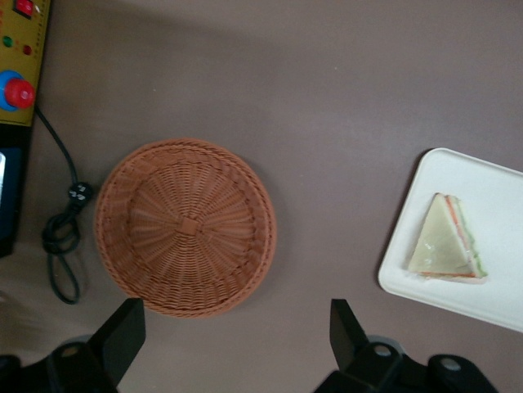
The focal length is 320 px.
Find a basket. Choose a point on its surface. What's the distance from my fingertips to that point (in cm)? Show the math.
Where the fingertips would meet: pixel (240, 302), depth ~ 16.3 cm
Basket: pixel (185, 223), depth ~ 54.4 cm
Forward = object depth - fingertip depth = 54.4 - 16.3 = 38.1 cm
Right of the fingertips ~ -12.1 cm
Down from the fingertips ~ -1.4 cm
Straight-line distance = sqrt(forward**2 + right**2 + down**2) = sqrt(38.1**2 + (-12.1)**2 + (-1.4)**2) = 40.0 cm
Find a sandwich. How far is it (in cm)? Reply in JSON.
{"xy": [445, 254], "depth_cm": 55.9}
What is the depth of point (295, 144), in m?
0.539
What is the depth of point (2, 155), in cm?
46.5
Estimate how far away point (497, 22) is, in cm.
51.1
